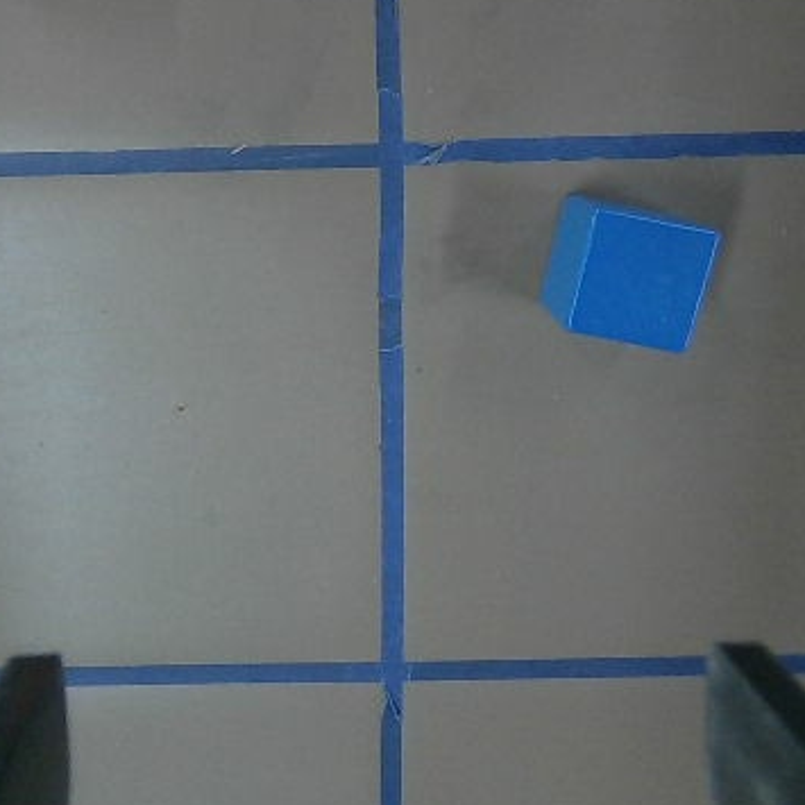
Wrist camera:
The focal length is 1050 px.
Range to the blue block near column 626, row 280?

Looks like 39.9 centimeters.

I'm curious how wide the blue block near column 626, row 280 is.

I'd say 6.0 centimeters.

